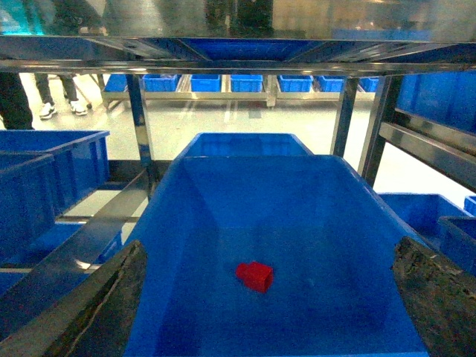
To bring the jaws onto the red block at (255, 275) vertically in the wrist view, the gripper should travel 12 in down.
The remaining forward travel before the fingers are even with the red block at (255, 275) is 11 in.
